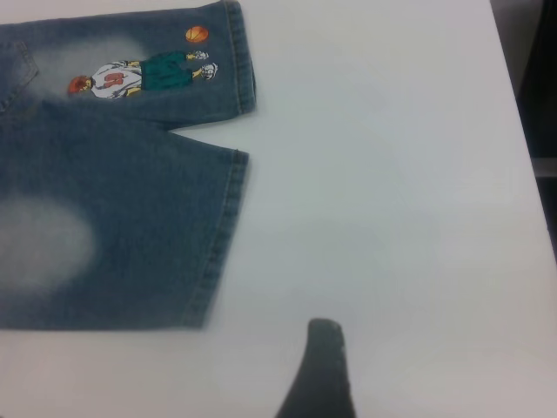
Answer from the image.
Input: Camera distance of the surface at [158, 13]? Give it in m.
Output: 0.676 meters
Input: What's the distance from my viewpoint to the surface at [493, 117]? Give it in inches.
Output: 21.0 inches
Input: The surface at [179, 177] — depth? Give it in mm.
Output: 532 millimeters
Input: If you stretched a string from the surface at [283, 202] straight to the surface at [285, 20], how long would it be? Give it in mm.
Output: 265 millimeters
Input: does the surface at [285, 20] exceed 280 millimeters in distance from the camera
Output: yes
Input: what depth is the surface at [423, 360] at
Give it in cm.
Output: 41.3 centimeters
